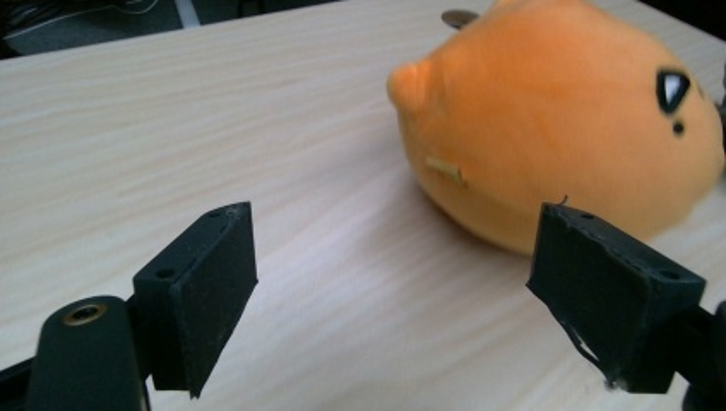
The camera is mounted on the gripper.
> Which is further off, the plush at [557, 120] or the surface at [60, 321]?
My answer is the plush at [557, 120].
> What depth does the camera see the surface at [91, 107] at? Give it in cm.
Roughly 26.3 cm from the viewpoint.
> Is the surface at [71, 166] nearer the camera than the surface at [589, 72], or is it the reverse?
I'd say the surface at [589, 72].
> I want to know how far the plush at [557, 120] is from the surface at [589, 72]. Give it in cm.
roughly 2.2 cm
> quick q: the surface at [564, 115] under 40 cm from the cam? Answer yes or no.
Yes.
